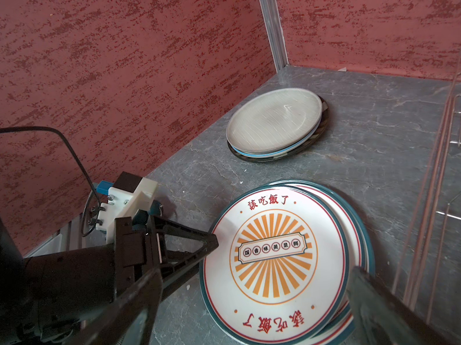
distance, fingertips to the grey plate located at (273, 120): 0.374 metres
